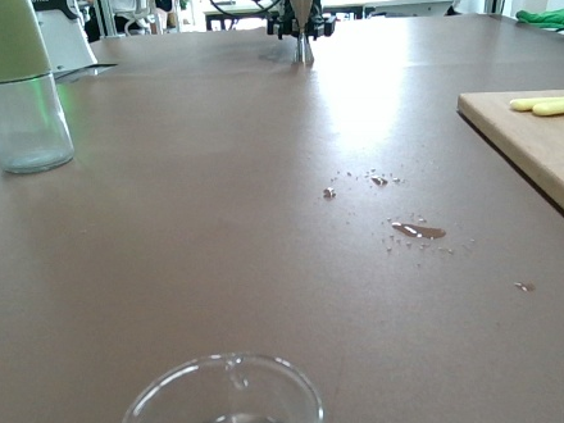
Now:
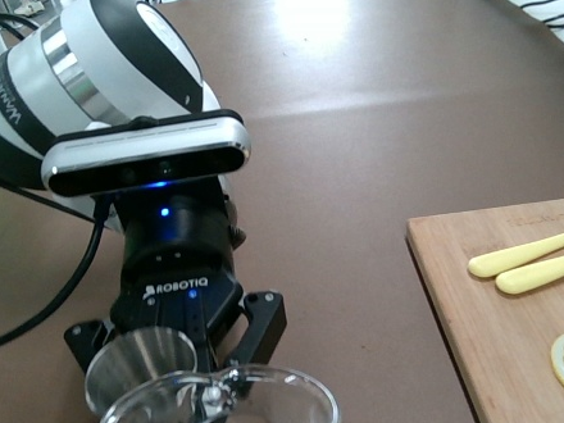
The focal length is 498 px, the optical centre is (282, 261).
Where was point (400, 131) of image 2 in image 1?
[451, 75]
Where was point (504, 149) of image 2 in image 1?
[539, 82]
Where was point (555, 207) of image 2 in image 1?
out of view
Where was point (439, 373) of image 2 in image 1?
[485, 155]
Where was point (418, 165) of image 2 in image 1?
[467, 87]
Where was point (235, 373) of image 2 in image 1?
moved
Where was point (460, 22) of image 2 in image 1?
[503, 37]
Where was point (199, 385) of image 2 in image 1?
moved
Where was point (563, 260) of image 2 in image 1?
out of view
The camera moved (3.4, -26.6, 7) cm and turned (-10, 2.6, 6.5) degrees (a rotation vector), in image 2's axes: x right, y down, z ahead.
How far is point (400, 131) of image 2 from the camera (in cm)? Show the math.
Same point in image 1: (451, 75)
Lens distortion: small
With the camera's turn undone = (451, 75) rotated by (10, -2.6, -6.5) degrees = (411, -47)
Parallax in y = -47 − 131 = -178 px
Pixels from centre = -47 − 261 = -308 px
Depth = (focal length × move down − pixels from centre × move ahead) / parallax = (498 × (-26.6) − (-308) × 7) / (-178) = (-13246.8 − (-2156)) / (-178) = -11090.8 / (-178) = 62.3 cm
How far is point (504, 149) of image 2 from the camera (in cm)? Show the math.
Same point in image 1: (539, 82)
Lens distortion: small
With the camera's turn undone = (539, 82) rotated by (10, -2.6, -6.5) degrees = (504, -48)
Parallax in y = -48 − 149 = -197 px
Pixels from centre = -48 − 261 = -309 px
Depth = (focal length × move down − pixels from centre × move ahead) / parallax = (498 × (-26.6) − (-309) × 7) / (-197) = (-13246.8 − (-2163)) / (-197) = -11083.8 / (-197) = 56.3 cm
